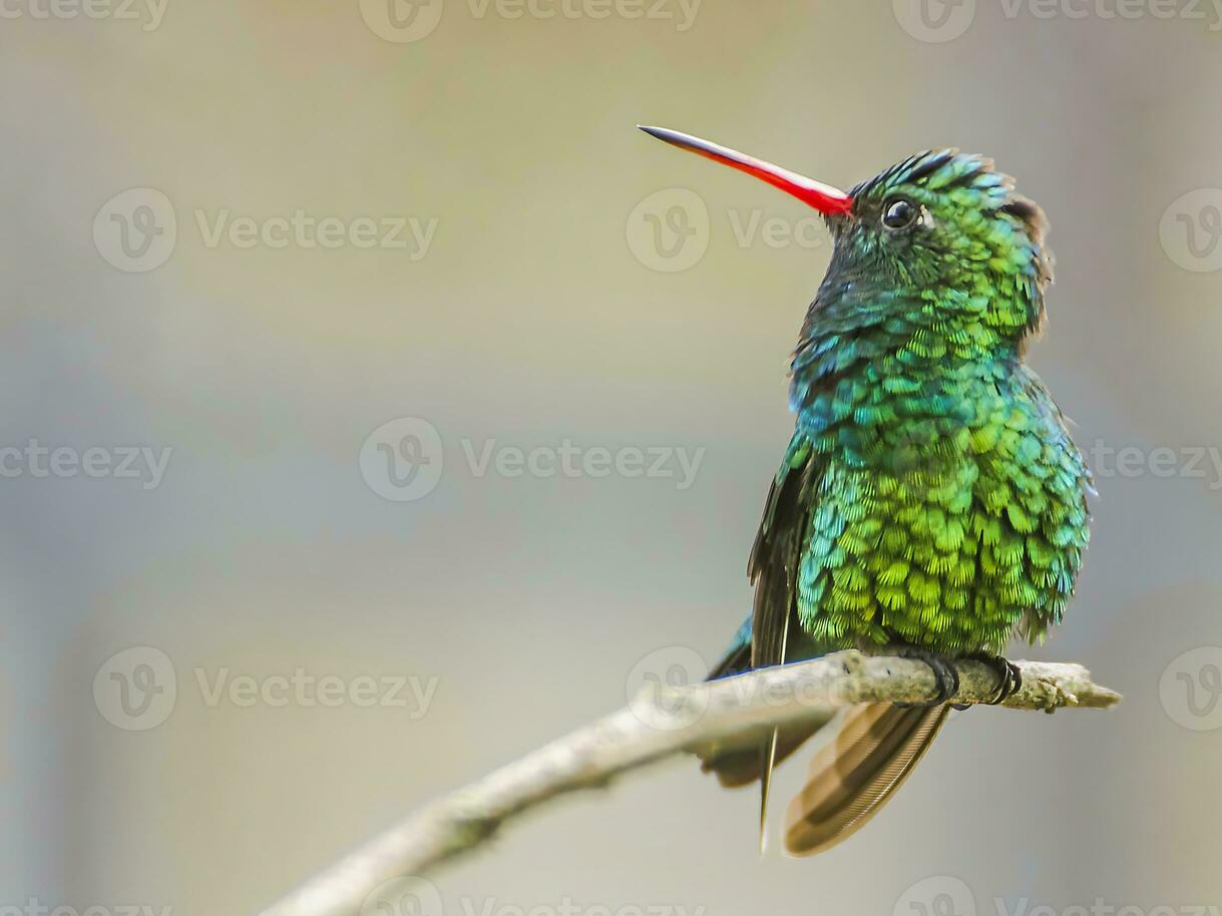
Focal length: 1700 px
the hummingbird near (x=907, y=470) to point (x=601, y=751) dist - 37 millimeters
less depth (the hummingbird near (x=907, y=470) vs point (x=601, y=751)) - point (x=601, y=751)
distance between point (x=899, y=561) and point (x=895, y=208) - 28 millimeters
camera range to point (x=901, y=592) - 138 millimeters
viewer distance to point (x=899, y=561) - 137 millimeters
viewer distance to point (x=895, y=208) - 135 millimeters
